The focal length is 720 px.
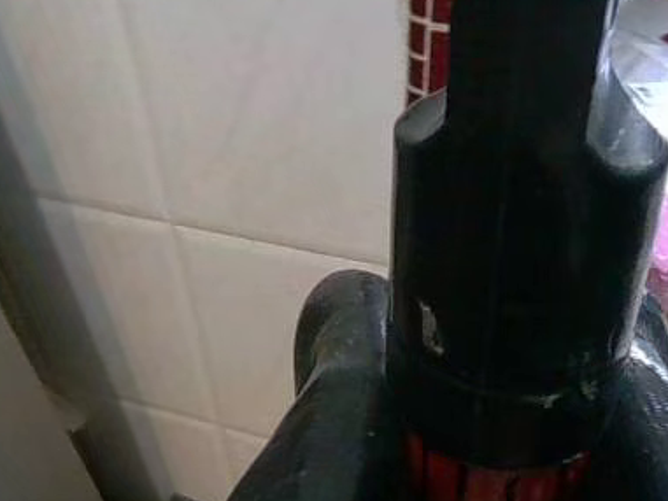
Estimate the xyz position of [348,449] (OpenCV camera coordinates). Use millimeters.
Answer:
(1, 17, 62)

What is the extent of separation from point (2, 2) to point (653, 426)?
1.728 ft

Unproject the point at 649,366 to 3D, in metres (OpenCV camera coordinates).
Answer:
(0.032, 0.012, 0.070)

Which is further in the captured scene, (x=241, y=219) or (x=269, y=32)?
(x=241, y=219)

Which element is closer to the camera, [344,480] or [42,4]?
[344,480]

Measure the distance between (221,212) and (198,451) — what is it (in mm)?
332

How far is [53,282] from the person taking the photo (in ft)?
2.185

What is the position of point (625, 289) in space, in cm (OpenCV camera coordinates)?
(2.5, 0.3, 5.8)

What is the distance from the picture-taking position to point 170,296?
2.016ft

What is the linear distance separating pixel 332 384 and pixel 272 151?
0.417 m

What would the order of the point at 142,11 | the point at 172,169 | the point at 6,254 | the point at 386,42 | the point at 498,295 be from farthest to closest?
the point at 6,254, the point at 172,169, the point at 142,11, the point at 386,42, the point at 498,295

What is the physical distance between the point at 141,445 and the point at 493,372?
786mm

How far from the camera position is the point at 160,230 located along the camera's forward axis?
570mm

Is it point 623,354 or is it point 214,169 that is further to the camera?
point 214,169

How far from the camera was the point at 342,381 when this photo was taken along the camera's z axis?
7.2 centimetres

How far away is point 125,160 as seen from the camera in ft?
1.772

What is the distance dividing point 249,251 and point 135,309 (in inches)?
6.13

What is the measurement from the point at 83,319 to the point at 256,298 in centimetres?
20.2

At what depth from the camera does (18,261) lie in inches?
26.21

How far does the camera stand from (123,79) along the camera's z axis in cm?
49.6

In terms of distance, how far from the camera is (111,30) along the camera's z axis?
47.7cm

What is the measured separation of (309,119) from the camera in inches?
17.82

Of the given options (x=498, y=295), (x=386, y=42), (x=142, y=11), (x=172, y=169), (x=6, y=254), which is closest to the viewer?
(x=498, y=295)
